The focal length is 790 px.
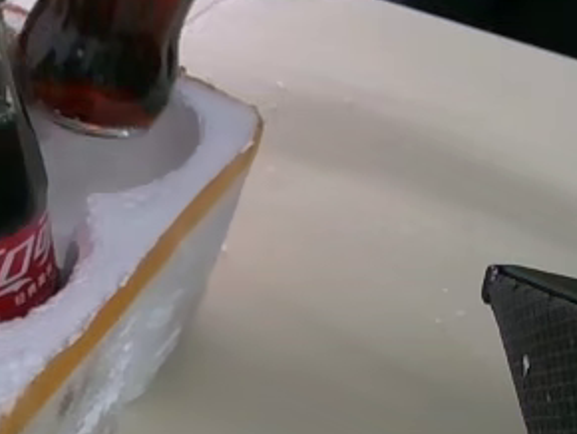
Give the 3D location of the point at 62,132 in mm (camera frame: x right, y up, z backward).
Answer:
(-79, 30, -269)

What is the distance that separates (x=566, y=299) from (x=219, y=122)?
7.87 inches

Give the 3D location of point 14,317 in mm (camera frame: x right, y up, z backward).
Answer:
(-73, -27, -203)

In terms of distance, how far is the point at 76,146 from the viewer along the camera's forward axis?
0.267 m

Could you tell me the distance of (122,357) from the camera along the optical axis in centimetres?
24.1

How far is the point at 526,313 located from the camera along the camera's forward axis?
10.1cm

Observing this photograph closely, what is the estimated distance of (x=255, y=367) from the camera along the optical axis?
322 mm

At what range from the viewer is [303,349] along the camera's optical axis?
33.6cm

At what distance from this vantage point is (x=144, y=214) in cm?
23.3

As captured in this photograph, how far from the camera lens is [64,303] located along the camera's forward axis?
0.198 m

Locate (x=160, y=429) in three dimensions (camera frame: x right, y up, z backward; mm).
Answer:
(-47, -79, -288)

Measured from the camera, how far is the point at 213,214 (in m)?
0.275

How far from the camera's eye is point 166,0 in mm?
241
